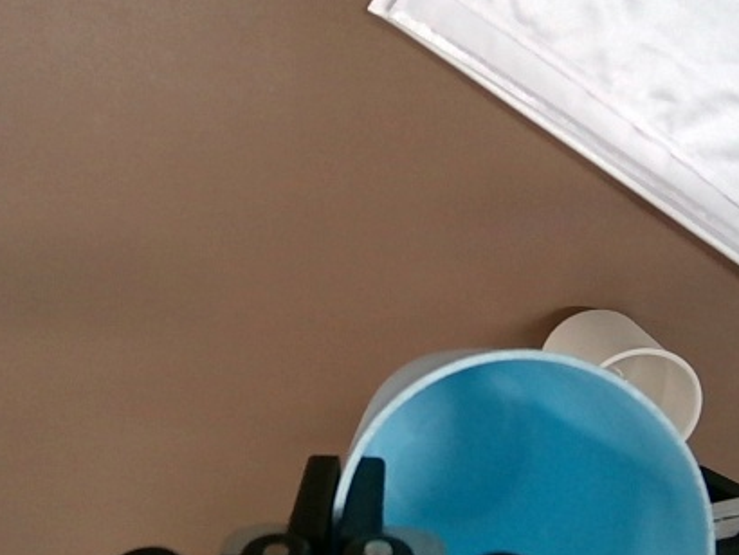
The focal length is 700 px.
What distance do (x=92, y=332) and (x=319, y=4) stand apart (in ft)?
1.014

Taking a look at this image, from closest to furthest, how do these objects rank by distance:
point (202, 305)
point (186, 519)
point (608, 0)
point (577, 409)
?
point (577, 409)
point (608, 0)
point (202, 305)
point (186, 519)

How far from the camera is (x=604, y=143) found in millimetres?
516

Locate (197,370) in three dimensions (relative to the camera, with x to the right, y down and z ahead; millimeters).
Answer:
(-138, 74, 569)

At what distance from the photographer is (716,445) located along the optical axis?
58.5 cm

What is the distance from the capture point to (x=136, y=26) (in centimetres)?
50.1

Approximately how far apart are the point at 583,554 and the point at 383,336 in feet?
1.241

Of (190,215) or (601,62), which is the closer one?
(601,62)

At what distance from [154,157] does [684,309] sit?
1.414 feet

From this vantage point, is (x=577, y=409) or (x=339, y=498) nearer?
(x=339, y=498)

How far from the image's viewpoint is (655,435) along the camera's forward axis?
0.158 metres

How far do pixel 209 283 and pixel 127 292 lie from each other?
2.59 inches

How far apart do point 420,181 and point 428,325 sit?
115 mm

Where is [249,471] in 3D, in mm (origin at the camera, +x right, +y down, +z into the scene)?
(-100, 161, 592)

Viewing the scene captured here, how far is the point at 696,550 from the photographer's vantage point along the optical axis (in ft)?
0.500

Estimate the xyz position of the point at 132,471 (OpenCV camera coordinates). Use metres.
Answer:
(-0.197, 0.161, 0.592)

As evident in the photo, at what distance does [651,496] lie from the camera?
0.552ft

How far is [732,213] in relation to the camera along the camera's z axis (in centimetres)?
53.1

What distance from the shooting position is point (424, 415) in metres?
0.219

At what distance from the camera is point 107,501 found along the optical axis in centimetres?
59.9

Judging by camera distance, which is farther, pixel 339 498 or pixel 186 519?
pixel 186 519

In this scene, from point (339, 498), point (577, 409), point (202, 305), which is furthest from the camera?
point (202, 305)

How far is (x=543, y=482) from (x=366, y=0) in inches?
15.46
